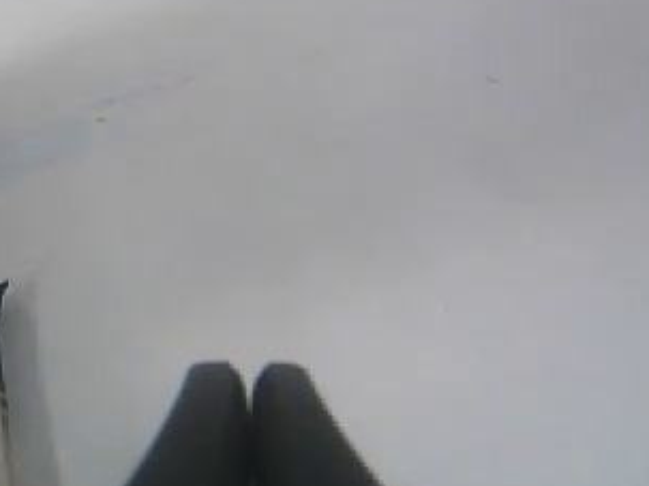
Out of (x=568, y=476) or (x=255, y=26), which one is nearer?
(x=568, y=476)

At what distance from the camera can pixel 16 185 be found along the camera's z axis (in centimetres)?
44.1

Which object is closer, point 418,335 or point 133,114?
point 418,335

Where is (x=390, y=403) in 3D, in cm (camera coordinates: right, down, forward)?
(1.9, 4.8, 32.2)

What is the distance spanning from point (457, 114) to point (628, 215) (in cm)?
8.5

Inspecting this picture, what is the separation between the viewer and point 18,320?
379mm

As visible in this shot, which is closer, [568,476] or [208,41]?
[568,476]

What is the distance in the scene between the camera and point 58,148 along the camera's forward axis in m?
0.46

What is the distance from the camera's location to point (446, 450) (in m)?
0.31

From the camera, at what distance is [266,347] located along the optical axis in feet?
1.14

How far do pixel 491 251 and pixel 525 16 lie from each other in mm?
145

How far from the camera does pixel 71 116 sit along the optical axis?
18.58 inches

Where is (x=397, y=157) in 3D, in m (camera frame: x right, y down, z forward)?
(0.028, -0.033, 0.407)

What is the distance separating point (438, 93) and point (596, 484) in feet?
0.62

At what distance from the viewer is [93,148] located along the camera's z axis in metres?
0.45

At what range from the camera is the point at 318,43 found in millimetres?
477

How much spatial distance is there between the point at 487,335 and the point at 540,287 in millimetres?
25

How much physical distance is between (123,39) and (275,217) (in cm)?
17.3

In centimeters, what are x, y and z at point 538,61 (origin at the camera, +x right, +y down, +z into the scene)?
(8.6, -7.4, 43.4)

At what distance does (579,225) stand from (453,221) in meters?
0.04

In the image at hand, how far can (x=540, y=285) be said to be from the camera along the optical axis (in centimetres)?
34.6
